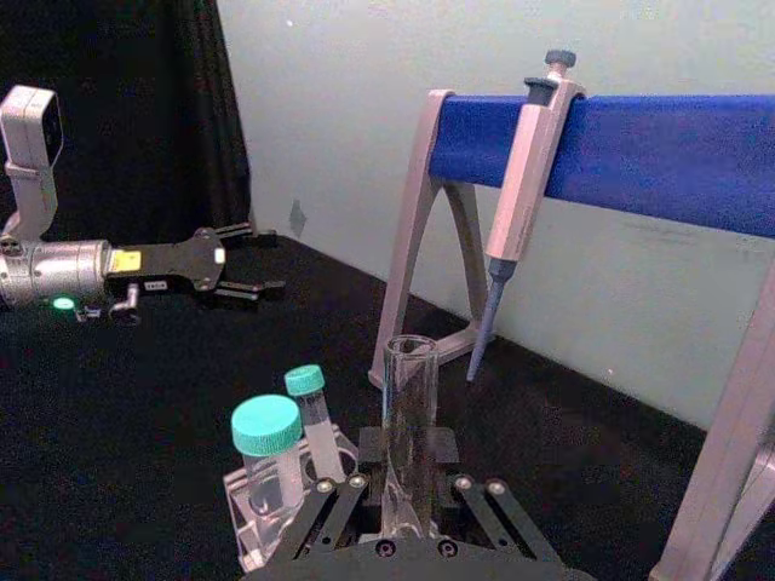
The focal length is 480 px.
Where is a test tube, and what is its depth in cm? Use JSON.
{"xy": [409, 387], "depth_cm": 13.7}
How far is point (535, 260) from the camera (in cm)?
50.8
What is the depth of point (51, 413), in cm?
46.1
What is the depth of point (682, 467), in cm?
36.8
